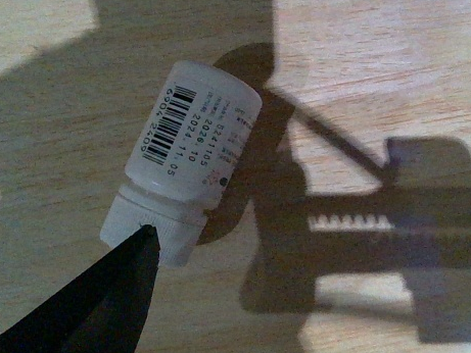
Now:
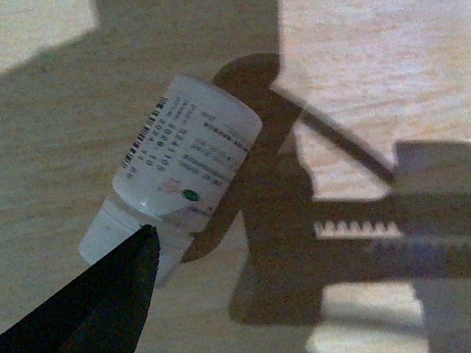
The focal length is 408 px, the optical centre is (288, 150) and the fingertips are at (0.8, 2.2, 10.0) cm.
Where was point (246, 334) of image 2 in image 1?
[249, 320]
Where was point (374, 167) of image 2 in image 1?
[366, 163]
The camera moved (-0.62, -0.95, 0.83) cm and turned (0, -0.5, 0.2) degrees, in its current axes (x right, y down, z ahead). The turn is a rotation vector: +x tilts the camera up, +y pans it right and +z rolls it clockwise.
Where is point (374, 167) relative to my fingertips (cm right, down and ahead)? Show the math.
Same point in image 1: (366, 163)
Lens distortion: small
Without the rotation = (366, 163) rotated by (0, 0.5, -0.2) degrees = (370, 163)
Parallax in x = 370 − 374 = -4 px, too small to triangulate
Depth by eye ≈ 13.3 cm
Right of the camera = (x − centre x) × depth / focal length = (374 − 288) × 13.3 / 408 = 2.8 cm
Down from the camera = (y − centre y) × depth / focal length = (167 − 150) × 13.3 / 408 = 0.6 cm
From the fingertips = (right, down, depth) − fingertips = (2.8, 0.6, 13.3) − (0.8, 2.2, 10.0) = (2.0, -1.6, 3.3) cm
Between the fingers? no
